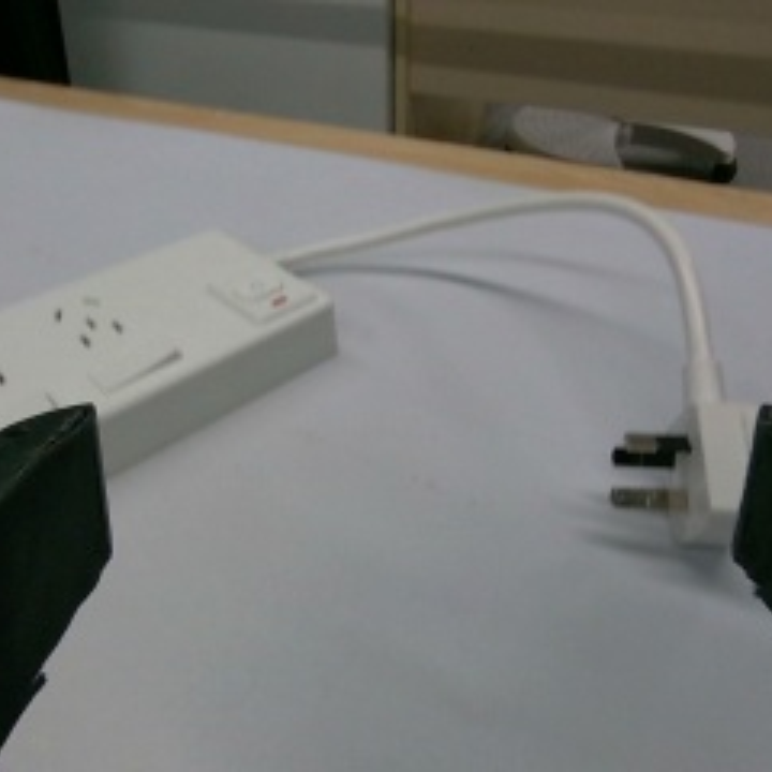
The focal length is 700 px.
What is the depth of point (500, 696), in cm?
17.0
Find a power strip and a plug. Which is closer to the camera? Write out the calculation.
Power strip: at (165, 339), depth ~ 24.8 cm
Plug: at (706, 448), depth ~ 18.5 cm
Depths: 18.5 < 24.8
Closer: plug
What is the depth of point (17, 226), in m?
0.378
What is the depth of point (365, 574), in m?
0.199
